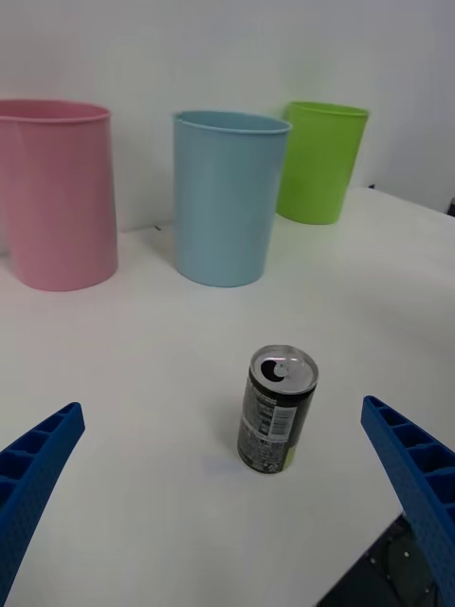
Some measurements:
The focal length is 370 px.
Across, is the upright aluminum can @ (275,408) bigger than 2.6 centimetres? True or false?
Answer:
True.
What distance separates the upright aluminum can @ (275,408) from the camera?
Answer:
Estimated at 27.3 centimetres.
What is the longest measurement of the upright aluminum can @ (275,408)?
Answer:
11.3 centimetres or so.
